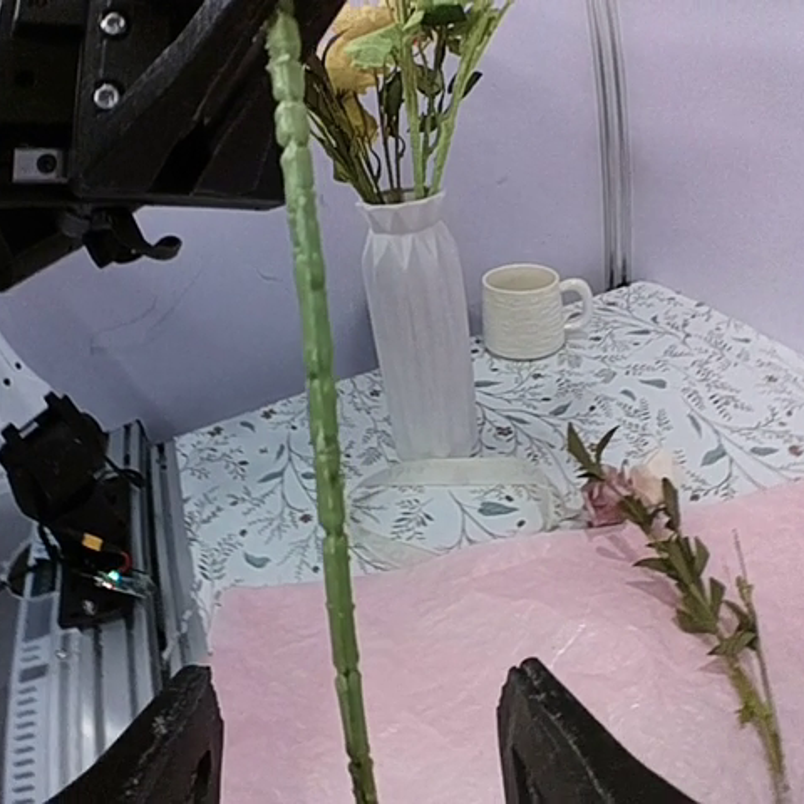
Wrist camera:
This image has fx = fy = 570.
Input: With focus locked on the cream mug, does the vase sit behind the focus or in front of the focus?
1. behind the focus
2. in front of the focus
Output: 2. in front of the focus
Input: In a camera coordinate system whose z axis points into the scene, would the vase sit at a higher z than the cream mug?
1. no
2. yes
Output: 1. no
